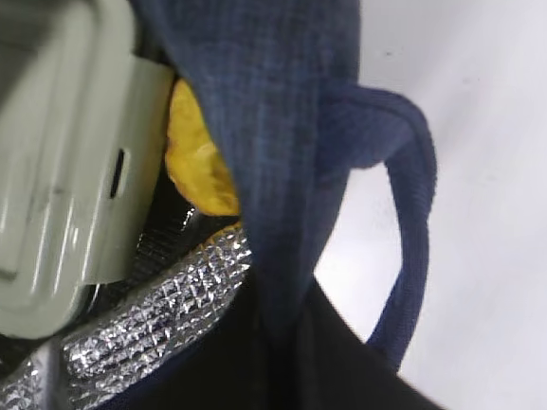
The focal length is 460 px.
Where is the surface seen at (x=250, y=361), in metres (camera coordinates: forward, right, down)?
(0.077, -0.004, 0.025)

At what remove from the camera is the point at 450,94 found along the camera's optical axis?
28.1cm

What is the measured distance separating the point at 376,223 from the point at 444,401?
12.7 centimetres

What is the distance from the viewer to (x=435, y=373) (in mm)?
306

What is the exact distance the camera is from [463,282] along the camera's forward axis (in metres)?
0.297

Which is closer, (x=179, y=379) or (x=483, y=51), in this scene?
(x=179, y=379)

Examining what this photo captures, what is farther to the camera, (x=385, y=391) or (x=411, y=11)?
(x=411, y=11)

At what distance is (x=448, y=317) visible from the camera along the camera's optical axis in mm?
300

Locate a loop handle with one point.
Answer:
(404, 223)

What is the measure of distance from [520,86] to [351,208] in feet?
0.411

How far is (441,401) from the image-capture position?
0.308 m

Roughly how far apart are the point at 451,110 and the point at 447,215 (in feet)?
0.214

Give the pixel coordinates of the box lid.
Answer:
[52, 167]

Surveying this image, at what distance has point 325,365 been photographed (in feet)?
0.246

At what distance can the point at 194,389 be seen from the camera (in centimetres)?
6.9

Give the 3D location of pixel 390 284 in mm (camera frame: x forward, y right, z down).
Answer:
(299, 75, 51)

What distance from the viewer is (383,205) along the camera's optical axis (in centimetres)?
29.3

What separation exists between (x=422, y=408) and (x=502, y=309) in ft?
0.883
